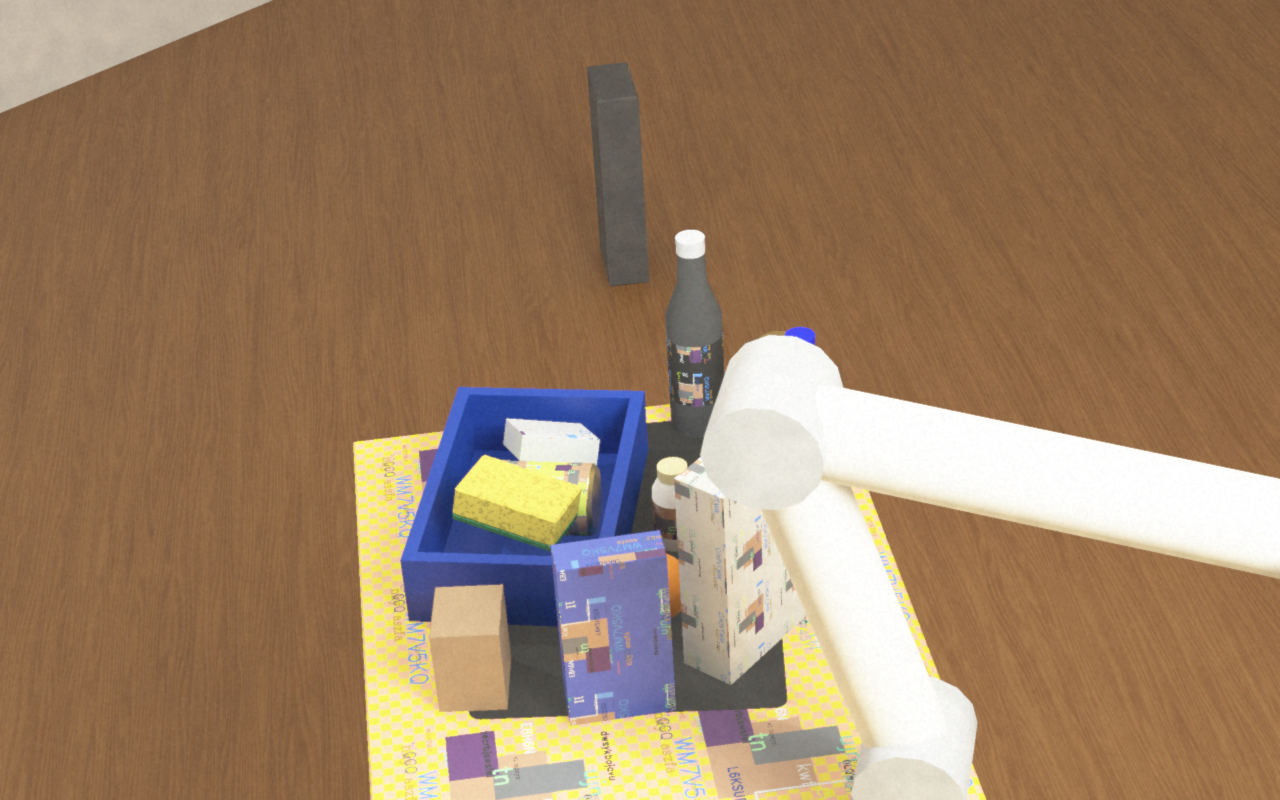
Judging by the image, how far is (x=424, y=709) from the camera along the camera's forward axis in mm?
2045

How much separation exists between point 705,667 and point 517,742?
0.19 m

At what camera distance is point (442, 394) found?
4143mm

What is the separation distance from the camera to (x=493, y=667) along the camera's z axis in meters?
2.01

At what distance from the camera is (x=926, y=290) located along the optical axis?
171.71 inches

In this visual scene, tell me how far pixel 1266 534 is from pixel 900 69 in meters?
3.75

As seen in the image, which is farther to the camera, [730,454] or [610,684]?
[610,684]

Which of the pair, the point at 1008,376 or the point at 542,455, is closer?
the point at 542,455

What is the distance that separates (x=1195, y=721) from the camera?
329.5 centimetres

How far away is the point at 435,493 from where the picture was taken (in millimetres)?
2199

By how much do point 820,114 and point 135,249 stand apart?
155.2 cm

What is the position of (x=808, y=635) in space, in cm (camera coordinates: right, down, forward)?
(16.0, 22.4, 210.3)

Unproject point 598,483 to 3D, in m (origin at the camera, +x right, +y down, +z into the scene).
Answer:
(-0.042, 0.085, 2.245)

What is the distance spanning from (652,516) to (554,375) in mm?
1919

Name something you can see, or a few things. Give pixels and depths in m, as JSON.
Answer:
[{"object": "sponge", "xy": [516, 503], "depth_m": 2.132}]

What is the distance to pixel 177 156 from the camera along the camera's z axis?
5.02 m

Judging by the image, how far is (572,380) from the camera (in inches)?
163.74

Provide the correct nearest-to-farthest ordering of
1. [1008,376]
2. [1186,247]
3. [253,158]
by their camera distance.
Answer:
[1008,376] → [1186,247] → [253,158]
